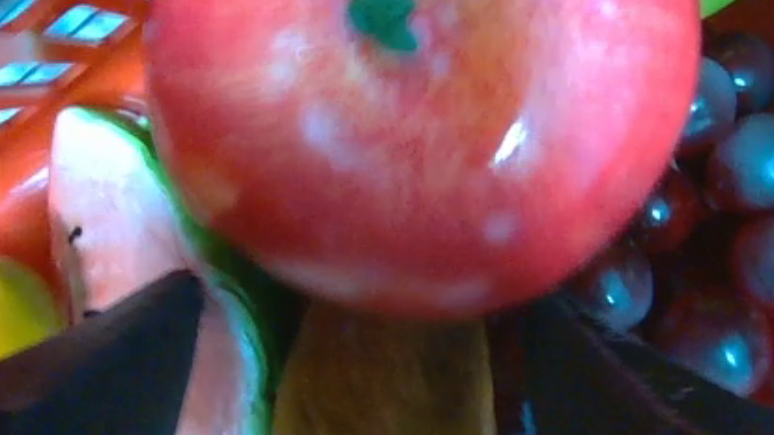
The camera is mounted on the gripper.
The large red fruit lies at roughly 7.3 cm from the camera.
The off-center distance of the large red fruit from the gripper centerline is 1.0 cm right.
